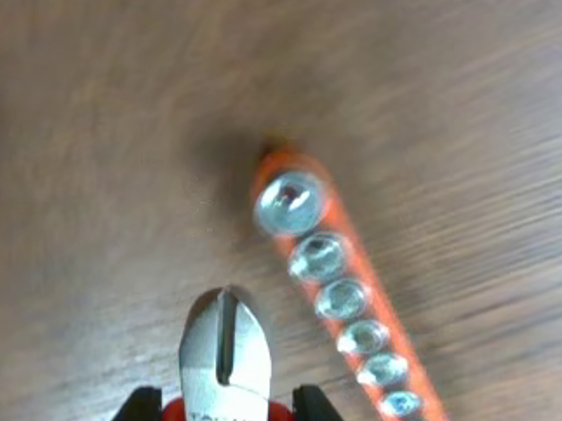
Operator: Using depth, how far is the spot at x=373, y=164 from the spot at x=211, y=100?
Robot: approx. 1.9 inches
Operator: How far away does the spot at x=150, y=113 sit from the point where this was shot?
Robot: approx. 6.0 inches
Operator: What distance separates the spot at x=211, y=100 from the camera?
Robot: approx. 5.9 inches
Operator: Depth comparison between the spot at x=218, y=319 and the spot at x=491, y=33: which is farther?
Robot: the spot at x=491, y=33
Operator: I want to know how far the spot at x=348, y=305 is from the spot at x=218, y=319.
Robot: approx. 3.0 inches
Operator: So how far away from us is the spot at x=307, y=246 in this picture?
Robot: approx. 5.8 inches
